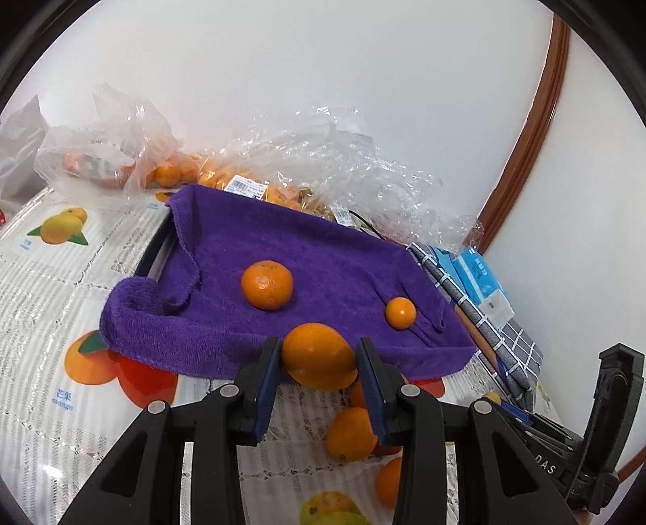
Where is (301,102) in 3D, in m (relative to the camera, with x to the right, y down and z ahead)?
(-0.031, -0.312, 0.355)

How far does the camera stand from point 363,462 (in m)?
0.13

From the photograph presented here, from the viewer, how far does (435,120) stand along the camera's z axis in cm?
42.1

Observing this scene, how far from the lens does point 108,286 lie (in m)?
0.14

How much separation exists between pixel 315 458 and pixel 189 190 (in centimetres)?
27.1

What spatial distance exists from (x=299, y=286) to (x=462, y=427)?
0.20 metres

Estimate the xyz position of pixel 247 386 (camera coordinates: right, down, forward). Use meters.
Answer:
(-0.025, 0.037, 0.078)

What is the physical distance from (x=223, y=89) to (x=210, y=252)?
310mm

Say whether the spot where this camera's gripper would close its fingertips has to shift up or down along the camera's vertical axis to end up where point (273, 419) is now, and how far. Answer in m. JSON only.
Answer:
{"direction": "down", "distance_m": 0.052}

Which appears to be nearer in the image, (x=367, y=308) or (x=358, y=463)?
(x=358, y=463)

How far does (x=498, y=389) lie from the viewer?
0.829 feet

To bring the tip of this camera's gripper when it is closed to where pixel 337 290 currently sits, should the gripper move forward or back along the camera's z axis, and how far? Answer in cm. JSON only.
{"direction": "forward", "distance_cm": 13.5}

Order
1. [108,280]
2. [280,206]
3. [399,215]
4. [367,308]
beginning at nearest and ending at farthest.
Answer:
1. [108,280]
2. [367,308]
3. [280,206]
4. [399,215]

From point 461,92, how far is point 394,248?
436mm

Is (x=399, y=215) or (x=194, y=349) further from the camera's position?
(x=399, y=215)

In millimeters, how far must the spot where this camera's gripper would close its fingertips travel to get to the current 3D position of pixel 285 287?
74

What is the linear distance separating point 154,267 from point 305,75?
15.59 inches

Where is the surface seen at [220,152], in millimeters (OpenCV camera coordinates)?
(-160, -207, 341)

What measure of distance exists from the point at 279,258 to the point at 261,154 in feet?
0.71

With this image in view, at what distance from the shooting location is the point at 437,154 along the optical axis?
474 mm

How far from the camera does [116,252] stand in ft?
0.55

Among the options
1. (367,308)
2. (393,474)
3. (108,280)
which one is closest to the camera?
(393,474)

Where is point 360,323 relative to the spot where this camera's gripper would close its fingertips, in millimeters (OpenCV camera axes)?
(41, 8, 109)

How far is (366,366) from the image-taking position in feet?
0.30

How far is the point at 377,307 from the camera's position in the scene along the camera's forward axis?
0.900 ft

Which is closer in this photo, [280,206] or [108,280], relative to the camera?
[108,280]

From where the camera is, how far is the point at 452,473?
13.5 cm
